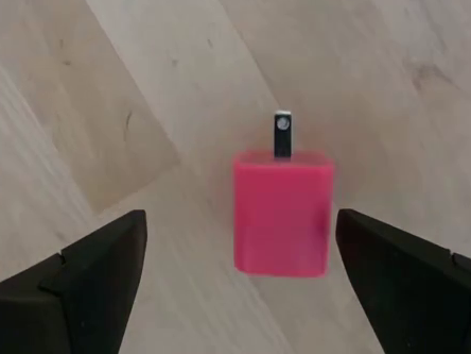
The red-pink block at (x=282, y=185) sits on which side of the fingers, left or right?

Right

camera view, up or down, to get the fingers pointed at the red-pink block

Up

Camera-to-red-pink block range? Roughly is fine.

11 cm

